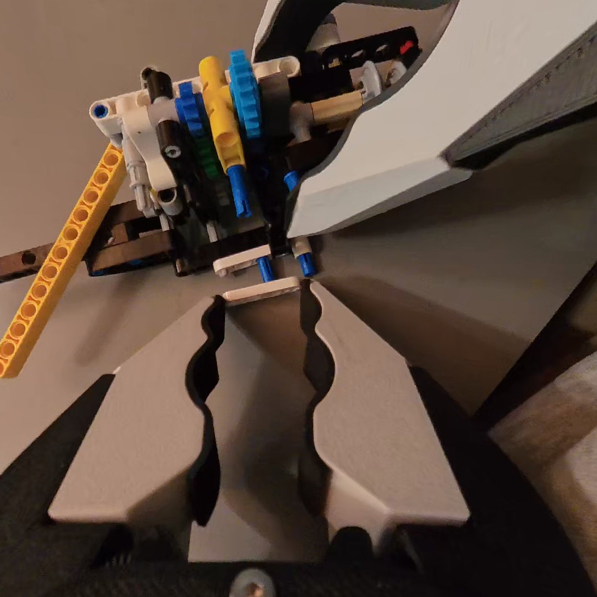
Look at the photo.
Prompt: Work out how far the lego assembly @ (198,154) is from the camera's viewpoint.
Response: The depth is 12.3 centimetres.

Prompt: Please estimate how far the long yellow beam @ (56,267) lies from the point at (19,292).
Response: Close to 4.9 centimetres.

Prompt: What's the spatial distance between the lego assembly @ (198,154) and the point at (268,202)?
Response: Estimated: 3.0 centimetres.

Prompt: what depth is the long yellow beam @ (56,267) at
Response: Somewhere near 13.5 centimetres.

Prompt: I need the depth offset of the point at (474,324) relative to the point at (348,200), please.
Response: Looks like 3.7 centimetres.

Prompt: How far is the point at (19,292) from me, looking through this camera?
Response: 16.4 centimetres.

Prompt: Work out which of the point at (86,347) and the point at (3,182) is closer to the camera.
Response: Should be the point at (86,347).

Prompt: How far is the point at (282,153) from where the picture was taken?
Response: I'd say 13.1 centimetres.

